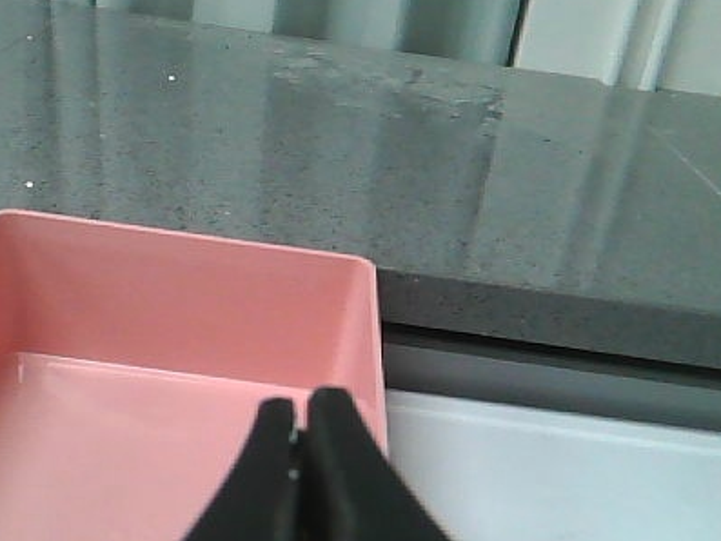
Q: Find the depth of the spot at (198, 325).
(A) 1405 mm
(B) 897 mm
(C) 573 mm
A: C
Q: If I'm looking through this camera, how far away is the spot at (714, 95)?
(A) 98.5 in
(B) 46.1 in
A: B
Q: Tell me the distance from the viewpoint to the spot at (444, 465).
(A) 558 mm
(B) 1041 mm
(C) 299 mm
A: A
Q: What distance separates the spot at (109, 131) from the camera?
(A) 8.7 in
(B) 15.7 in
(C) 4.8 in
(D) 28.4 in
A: D
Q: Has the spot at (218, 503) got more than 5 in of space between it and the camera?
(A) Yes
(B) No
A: B
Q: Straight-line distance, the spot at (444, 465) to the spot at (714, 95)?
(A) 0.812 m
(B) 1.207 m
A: A
